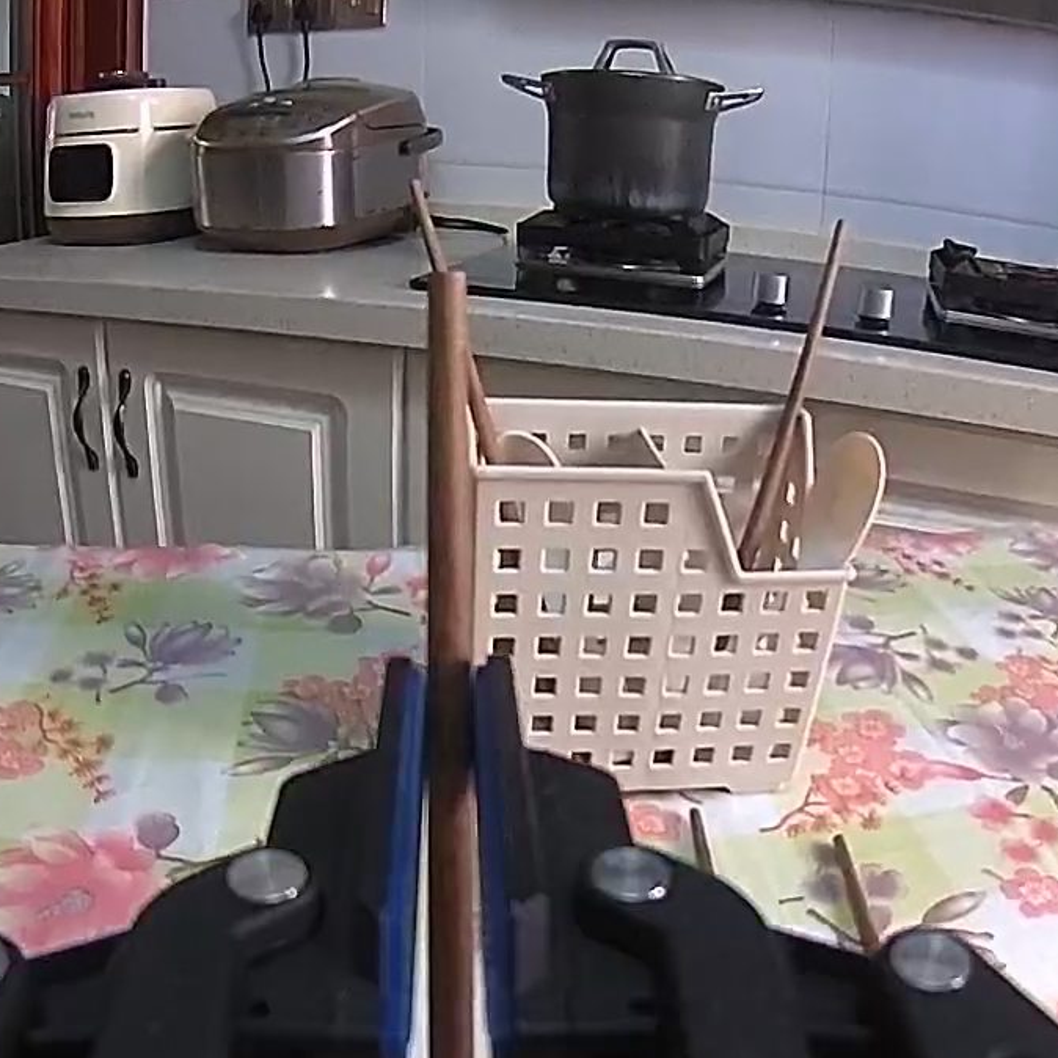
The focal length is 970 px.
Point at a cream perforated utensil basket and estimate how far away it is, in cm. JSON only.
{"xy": [675, 667], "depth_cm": 35.5}
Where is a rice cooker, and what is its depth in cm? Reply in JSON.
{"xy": [118, 143], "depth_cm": 123.3}
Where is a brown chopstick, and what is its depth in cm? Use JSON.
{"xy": [788, 419], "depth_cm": 39.7}
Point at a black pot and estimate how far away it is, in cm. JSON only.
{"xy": [631, 137], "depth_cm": 97.6}
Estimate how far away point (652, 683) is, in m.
0.357
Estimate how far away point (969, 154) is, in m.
1.142
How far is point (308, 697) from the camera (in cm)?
44.8
